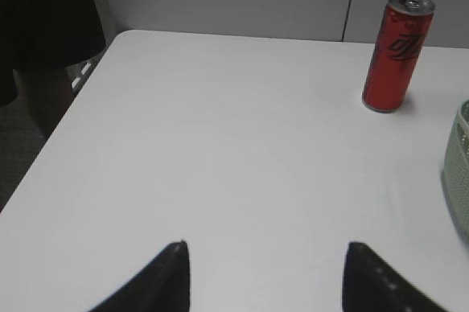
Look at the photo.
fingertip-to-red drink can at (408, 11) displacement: right 164 mm, up 73 mm, forward 379 mm
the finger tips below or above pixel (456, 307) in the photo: above
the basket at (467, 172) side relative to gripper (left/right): right
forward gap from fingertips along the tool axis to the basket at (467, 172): 244 mm
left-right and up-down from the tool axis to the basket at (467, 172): right 191 mm, down 66 mm
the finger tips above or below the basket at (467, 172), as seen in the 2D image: below
